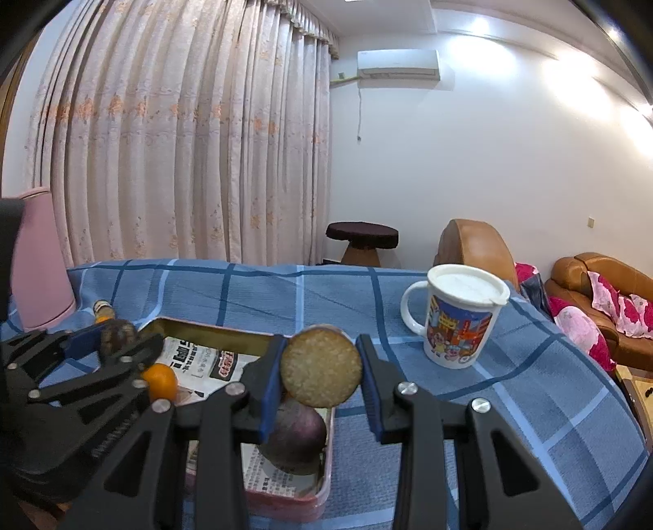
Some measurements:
What's the camera depth reading for pixel 280,156? Use a full sentence.
Looking through the camera, pixel 280,156 is about 1.79 m away.
Based on this photo, what's the distance between pixel 227,134 and pixel 280,156? Use a full sentence.
Taking depth into account, pixel 227,134 and pixel 280,156 are 0.61 m apart.
Is pixel 362,172 farther from the camera than pixel 212,311? Reply YES or NO.
YES
How far is pixel 424,232 beyond pixel 134,213 as seen from the camera? Use a full sentence.
Pixel 424,232 is farther from the camera than pixel 134,213 by 1.34 m.
